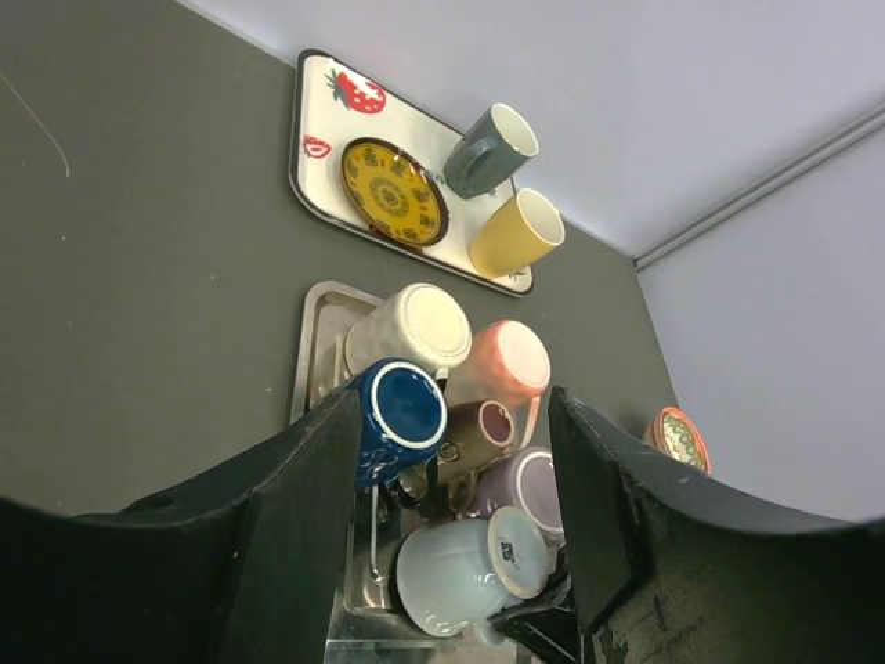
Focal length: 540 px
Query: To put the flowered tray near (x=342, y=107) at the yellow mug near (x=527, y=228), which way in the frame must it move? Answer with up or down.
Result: down
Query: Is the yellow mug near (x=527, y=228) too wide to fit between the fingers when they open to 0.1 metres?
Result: No
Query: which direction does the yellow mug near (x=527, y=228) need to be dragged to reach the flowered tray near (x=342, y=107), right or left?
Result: left
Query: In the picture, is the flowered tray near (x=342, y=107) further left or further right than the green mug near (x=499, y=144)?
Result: left
